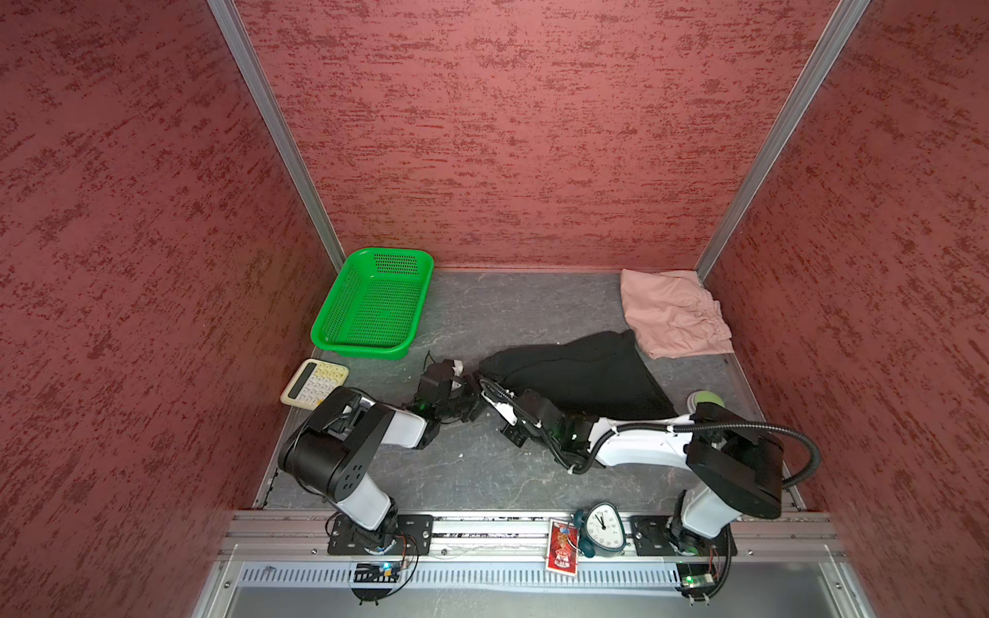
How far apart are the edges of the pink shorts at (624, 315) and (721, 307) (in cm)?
28.9
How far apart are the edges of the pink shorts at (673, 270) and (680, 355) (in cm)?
29.7
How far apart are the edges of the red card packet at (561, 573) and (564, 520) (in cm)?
8.6
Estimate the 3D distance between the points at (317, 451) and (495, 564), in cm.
47.0
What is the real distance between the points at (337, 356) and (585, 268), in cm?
82.2
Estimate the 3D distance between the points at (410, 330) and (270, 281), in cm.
34.5
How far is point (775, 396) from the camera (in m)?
0.935
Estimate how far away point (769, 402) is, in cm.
95.1
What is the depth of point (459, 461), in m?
0.851
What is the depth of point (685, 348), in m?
1.003
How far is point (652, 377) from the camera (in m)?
0.987
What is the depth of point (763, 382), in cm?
97.9
